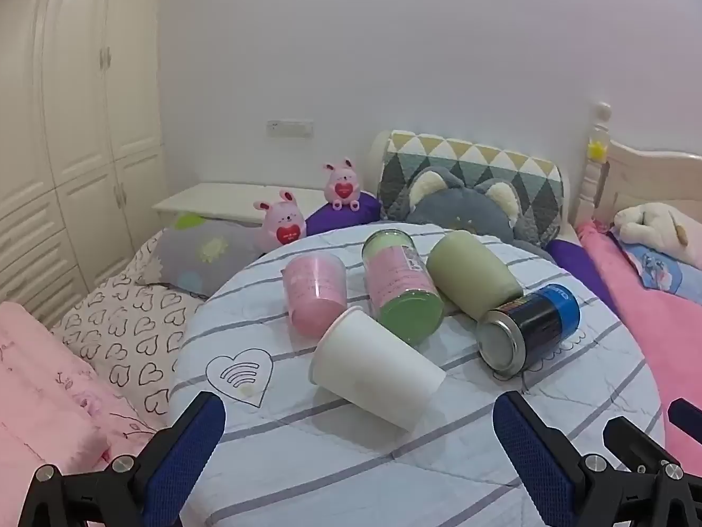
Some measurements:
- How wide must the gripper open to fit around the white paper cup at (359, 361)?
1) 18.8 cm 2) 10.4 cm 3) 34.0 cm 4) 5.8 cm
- 4
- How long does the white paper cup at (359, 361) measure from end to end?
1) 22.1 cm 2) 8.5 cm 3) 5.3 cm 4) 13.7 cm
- 2
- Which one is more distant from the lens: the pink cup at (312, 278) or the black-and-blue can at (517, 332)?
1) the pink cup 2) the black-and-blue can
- 1
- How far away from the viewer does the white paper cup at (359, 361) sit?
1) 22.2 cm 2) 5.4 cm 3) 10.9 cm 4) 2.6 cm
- 1
